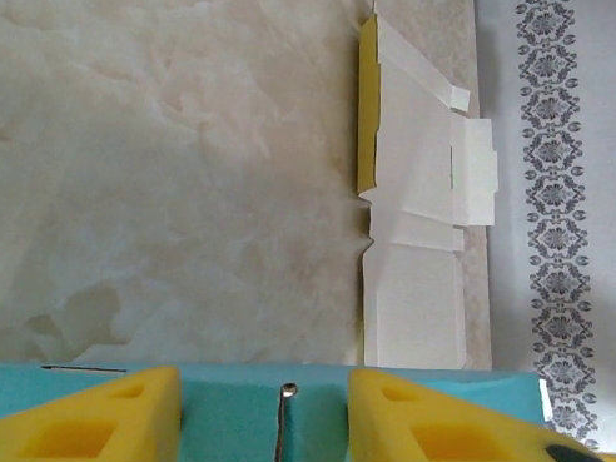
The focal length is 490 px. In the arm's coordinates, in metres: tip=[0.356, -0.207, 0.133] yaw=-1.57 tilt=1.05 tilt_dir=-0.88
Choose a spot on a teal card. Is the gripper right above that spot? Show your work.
Teal card: at (231, 436)
Going straight down, the gripper lands at: (262, 392)
Offset right in the picture ≈ -0.003 m
Offset up in the picture ≈ -0.009 m
Picture right, in the arm's axes = (cos(yaw), sin(yaw)) = (cos(-1.57), sin(-1.57)) = (0.001, -1.000)
Picture up, in the arm's axes = (-sin(yaw), cos(yaw)) = (1.000, 0.001)
Move = offset right × picture right + offset up × picture up = -0.003 × (0.001, -1.000) + (-0.009) × (1.000, 0.001) = (-0.009, 0.003) m
Goal = tip + move = (0.356, -0.207) + (-0.009, 0.003) = (0.347, -0.204) m
Length of the move = √((-0.009)² + 0.003²) = 0.009 m
Lined up (within 0.02 m)? 0.009 < 0.02, so yes
